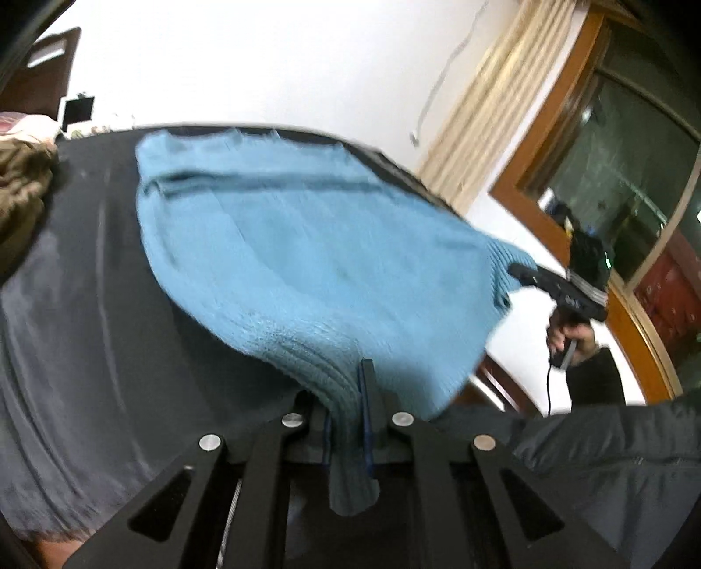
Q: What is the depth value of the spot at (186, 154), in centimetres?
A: 32.7
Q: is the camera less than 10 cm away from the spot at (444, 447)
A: yes
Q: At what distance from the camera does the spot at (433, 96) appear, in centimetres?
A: 108.0
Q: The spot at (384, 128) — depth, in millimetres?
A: 1183
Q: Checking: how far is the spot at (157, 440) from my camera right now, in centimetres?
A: 11.2
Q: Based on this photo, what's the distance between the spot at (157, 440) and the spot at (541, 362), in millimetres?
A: 1326
